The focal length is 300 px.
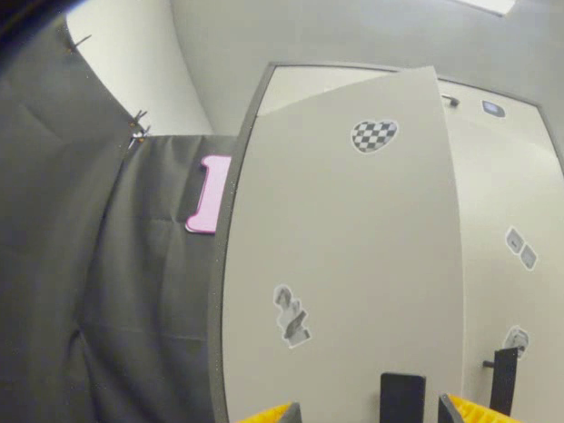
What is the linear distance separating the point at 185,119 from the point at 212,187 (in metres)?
1.713

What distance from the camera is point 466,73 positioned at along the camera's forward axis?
5.434 feet

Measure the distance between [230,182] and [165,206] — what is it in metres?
0.709

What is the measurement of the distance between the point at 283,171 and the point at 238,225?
0.307 feet

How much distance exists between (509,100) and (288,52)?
2.002 m

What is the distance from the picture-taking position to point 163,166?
43.47 inches

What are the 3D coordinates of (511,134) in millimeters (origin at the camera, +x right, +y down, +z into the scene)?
(364, -169, 360)

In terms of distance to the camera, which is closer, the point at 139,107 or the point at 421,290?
the point at 421,290

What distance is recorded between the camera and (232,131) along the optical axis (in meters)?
3.116

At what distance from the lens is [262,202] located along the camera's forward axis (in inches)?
13.91

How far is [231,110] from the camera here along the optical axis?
2775 mm

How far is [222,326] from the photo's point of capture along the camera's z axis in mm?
317

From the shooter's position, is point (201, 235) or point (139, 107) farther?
point (139, 107)

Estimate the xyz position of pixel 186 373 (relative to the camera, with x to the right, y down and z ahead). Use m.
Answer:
(-0.318, 0.508, 0.702)

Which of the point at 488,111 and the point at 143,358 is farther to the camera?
the point at 143,358

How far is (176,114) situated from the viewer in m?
2.228

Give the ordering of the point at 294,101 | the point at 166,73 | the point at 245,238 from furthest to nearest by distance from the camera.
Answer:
the point at 166,73 > the point at 294,101 > the point at 245,238

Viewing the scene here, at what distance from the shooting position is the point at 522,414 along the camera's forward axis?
17.5 centimetres

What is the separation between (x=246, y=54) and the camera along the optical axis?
6.673 ft

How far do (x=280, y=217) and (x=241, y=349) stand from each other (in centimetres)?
17.5

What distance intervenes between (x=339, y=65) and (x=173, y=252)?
0.774 metres

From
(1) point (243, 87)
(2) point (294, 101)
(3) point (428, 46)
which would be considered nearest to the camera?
(2) point (294, 101)

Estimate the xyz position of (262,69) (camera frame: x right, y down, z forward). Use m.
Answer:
(-0.244, -1.359, 2.194)
